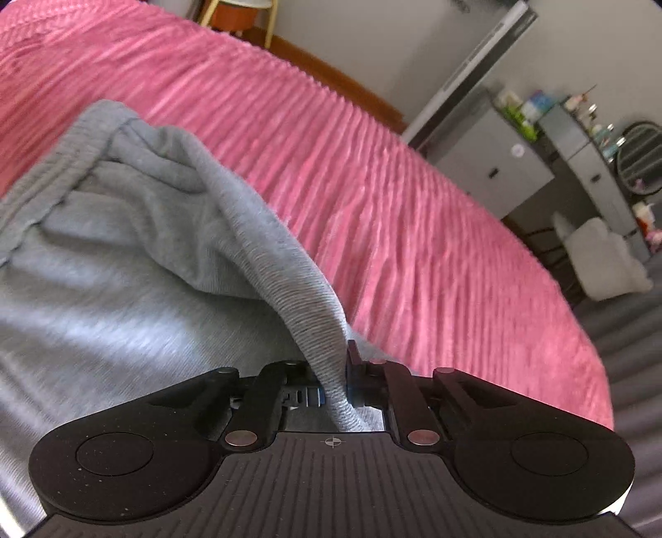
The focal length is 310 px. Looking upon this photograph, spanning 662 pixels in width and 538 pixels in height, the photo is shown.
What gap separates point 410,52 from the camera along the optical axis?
1.152 meters

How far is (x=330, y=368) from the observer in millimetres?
117

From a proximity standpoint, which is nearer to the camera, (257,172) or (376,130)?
(257,172)

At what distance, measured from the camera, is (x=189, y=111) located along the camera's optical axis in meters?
0.213

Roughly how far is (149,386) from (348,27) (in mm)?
1614

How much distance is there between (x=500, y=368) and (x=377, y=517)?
273 mm

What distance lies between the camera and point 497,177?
3.555 feet

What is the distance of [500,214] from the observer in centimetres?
118.6

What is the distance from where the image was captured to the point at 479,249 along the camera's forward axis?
32.5 centimetres

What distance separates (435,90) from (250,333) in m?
1.509

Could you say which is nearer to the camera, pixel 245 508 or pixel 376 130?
pixel 245 508

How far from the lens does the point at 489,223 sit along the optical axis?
37.0 centimetres

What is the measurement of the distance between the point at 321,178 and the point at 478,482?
0.230 meters

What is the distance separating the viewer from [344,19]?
1116mm

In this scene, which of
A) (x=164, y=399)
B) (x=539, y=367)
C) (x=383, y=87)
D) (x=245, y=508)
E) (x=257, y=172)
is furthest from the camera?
(x=383, y=87)

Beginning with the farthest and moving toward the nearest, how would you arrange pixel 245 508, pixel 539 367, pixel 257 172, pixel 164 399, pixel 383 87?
pixel 383 87 > pixel 539 367 > pixel 257 172 > pixel 164 399 > pixel 245 508

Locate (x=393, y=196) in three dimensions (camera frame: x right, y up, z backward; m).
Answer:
(0.057, 0.072, -0.282)

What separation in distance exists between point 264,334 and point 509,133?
3.880 feet

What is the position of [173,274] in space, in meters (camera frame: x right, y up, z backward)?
(-0.088, -0.001, -0.155)

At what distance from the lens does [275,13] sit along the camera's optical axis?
1.122 meters

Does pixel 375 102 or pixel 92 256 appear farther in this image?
pixel 375 102

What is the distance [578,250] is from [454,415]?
1.347 metres

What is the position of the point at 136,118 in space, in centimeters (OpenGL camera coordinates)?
(-13.8, 10.9, -16.6)
